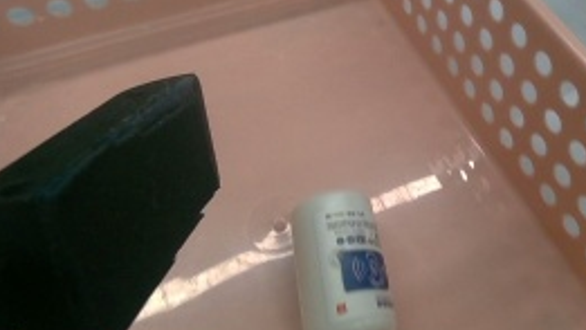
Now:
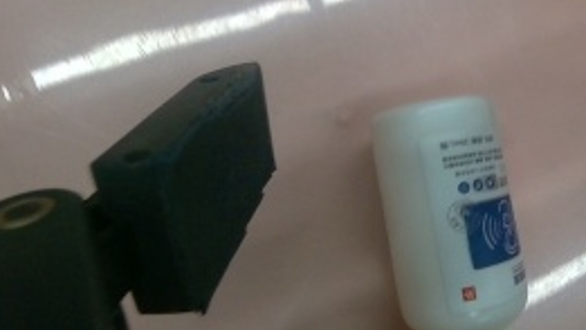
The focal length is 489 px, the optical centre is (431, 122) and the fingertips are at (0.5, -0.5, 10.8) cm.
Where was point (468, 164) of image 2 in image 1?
[344, 227]
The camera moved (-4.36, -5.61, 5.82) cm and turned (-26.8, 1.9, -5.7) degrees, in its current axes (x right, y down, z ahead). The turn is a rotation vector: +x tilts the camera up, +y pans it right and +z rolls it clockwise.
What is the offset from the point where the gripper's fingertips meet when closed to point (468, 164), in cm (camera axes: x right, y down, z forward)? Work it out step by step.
Match in image 1: (344, 227)
Lens distortion: small
With the camera's turn undone = (344, 227) rotated by (26.8, -1.9, 5.7) degrees = (327, -16)
Parallax in y = -16 - 164 = -180 px
Pixels from centre = -16 - 122 = -138 px
Depth = (focal length * move down - pixels from centre * move ahead) / parallax = (489 * (-5.61) - (-138) * 5.82) / (-180) = (-2743.29 - (-803.16)) / (-180) = -1940.13 / (-180) = 10.8 cm
Right of the camera = (x - centre x) * depth / focal length = (468 - 431) * 10.8 / 489 = 0.8 cm
Down from the camera = (y - centre y) * depth / focal length = (164 - 122) * 10.8 / 489 = 0.9 cm
From the fingertips = (right, down, depth) - fingertips = (0.8, 0.9, 10.8) - (0.5, -0.5, 10.8) = (0.3, 1.4, 0.0) cm
Between the fingers? maybe
